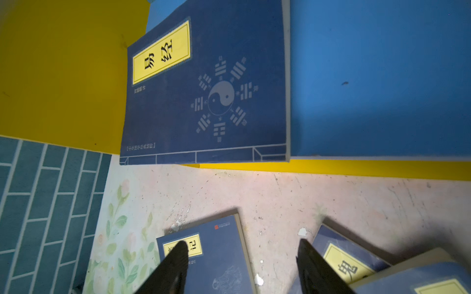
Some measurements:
**If you subtract the horizontal image position of the yellow base strip at pixel <357, 169> from that of the navy yin-yang book at pixel <206, 89>, measured from the left edge, is the result positive? Answer in JSON.**
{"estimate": "no"}

**Suppose I rotate this shot 90° counterclockwise to make it portrait. Will the yellow base strip at pixel <357, 169> sit lower or higher in the frame than the navy yin-yang book at pixel <206, 89>? Answer in JSON.**
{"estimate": "higher"}

**Suppose a laser rangefinder on the camera measures both. Which reflection returns later, the navy yin-yang book at pixel <206, 89> or the yellow base strip at pixel <357, 169>? Answer in JSON.**
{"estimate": "the yellow base strip"}

